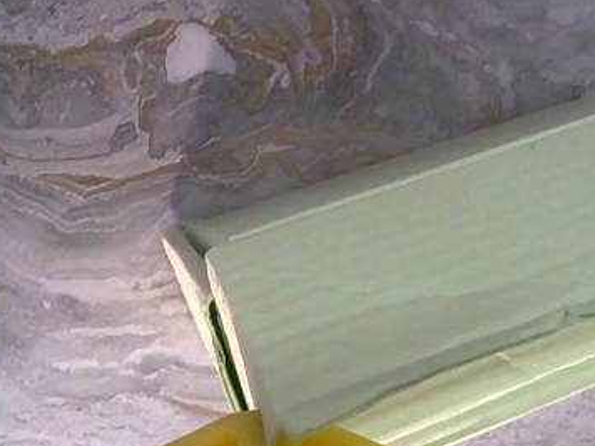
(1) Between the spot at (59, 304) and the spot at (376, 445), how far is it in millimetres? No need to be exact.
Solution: approx 145 mm
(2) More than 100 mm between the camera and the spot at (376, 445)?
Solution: no
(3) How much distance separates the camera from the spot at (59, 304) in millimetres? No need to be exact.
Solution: Roughly 199 mm.
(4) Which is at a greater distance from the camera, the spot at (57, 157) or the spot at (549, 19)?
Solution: The spot at (549, 19).
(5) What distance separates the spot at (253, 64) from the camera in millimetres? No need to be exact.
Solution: Estimated at 206 mm.
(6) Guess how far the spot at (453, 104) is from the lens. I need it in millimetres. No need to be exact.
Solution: Approximately 223 mm.
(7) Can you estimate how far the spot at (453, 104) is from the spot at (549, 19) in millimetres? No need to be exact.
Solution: About 46 mm apart.
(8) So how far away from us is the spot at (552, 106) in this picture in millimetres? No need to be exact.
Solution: The depth is 232 mm.
